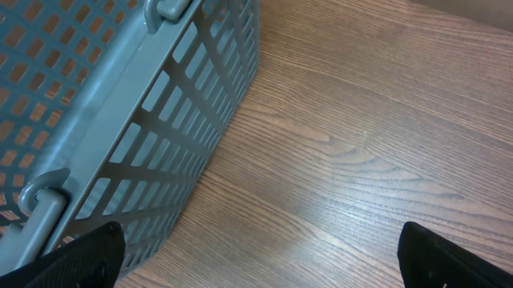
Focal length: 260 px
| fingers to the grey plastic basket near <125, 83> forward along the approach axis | 0.059 meters |
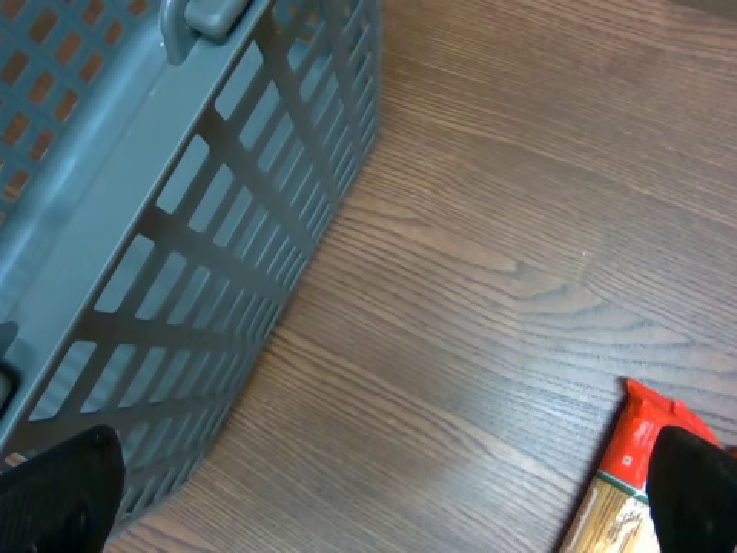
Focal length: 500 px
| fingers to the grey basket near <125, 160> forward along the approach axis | 0.066 meters |
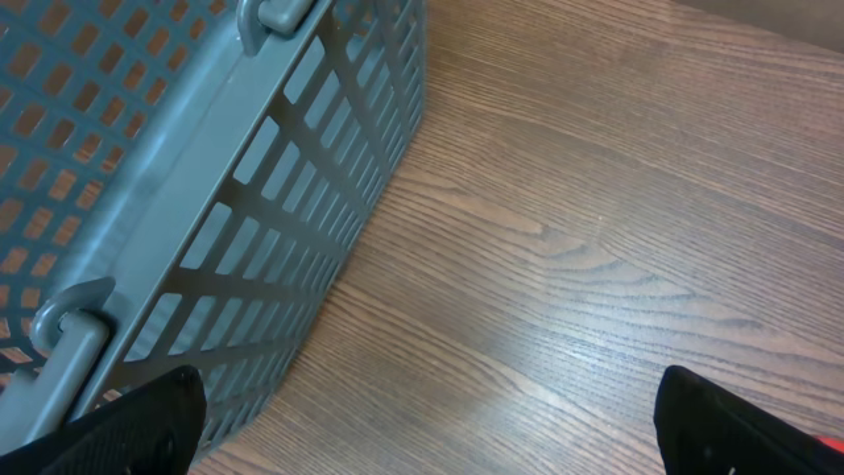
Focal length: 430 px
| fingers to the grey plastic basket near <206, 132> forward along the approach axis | 0.060 meters |
